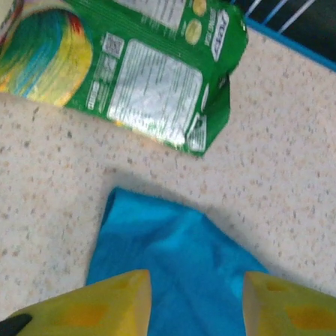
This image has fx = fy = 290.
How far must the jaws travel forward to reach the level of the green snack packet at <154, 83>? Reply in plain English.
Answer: The forward distance from the fingertips along the tool axis to the green snack packet at <154, 83> is 0.140 metres.
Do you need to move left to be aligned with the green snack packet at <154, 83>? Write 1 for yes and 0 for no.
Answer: 1
